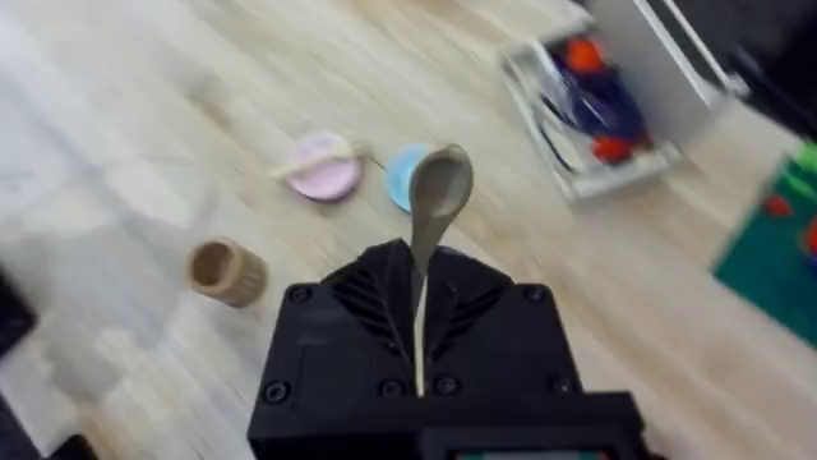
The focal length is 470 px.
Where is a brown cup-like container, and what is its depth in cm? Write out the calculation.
Location: (227, 270)
Opposite edges: (191, 254), (263, 290)
Size in the image = √((263 - 191)² + (290 - 254)²) = 80 px
Physical size ≈ 8.0 cm
Distance = focal length × physical size / size in the image = 470 × 8.0 / 80 = 47.0 cm
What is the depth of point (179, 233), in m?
0.524
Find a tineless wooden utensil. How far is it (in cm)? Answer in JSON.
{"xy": [441, 192], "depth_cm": 18.8}
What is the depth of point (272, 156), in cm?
54.5
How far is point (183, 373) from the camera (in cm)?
47.7
